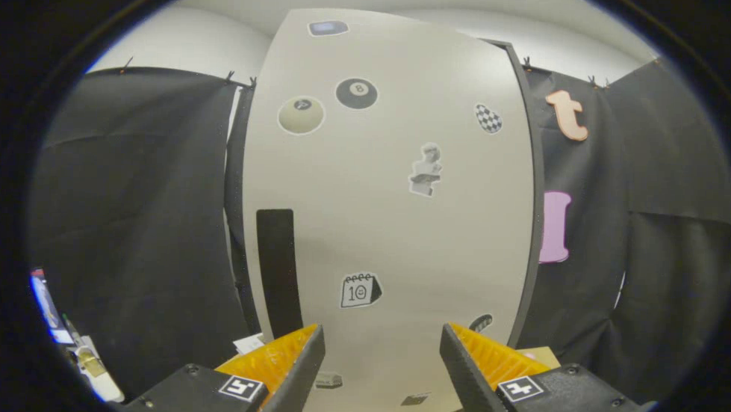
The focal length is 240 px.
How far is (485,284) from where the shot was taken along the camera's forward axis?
0.258 meters

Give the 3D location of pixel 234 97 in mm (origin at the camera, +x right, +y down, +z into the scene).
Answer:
(-658, -651, 958)

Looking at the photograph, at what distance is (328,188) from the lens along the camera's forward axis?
220mm

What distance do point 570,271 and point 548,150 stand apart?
0.519m

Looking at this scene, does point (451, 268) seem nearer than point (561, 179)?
Yes

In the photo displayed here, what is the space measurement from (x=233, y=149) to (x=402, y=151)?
3.332ft

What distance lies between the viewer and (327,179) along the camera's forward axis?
0.220m

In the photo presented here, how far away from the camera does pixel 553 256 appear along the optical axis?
0.639 metres

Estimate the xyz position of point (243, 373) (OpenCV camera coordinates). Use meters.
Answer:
(-0.058, 0.083, 0.071)

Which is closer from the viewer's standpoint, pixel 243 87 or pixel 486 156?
pixel 486 156

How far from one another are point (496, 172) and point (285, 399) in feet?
1.005

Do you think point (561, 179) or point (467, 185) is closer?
point (467, 185)

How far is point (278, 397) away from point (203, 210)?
103.0 cm

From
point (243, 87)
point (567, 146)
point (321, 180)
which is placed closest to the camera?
point (321, 180)

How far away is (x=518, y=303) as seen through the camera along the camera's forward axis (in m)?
0.270

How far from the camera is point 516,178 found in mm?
263

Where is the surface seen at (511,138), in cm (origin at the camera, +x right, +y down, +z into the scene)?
(18.6, -10.8, 26.1)

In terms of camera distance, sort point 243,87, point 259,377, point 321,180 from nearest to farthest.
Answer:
point 259,377
point 321,180
point 243,87

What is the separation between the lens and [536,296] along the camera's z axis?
2.146 ft

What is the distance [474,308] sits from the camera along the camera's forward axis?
256mm

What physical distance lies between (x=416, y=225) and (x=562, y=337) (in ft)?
3.315

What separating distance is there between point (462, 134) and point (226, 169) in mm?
1056

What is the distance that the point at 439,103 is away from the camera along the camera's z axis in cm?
24.4
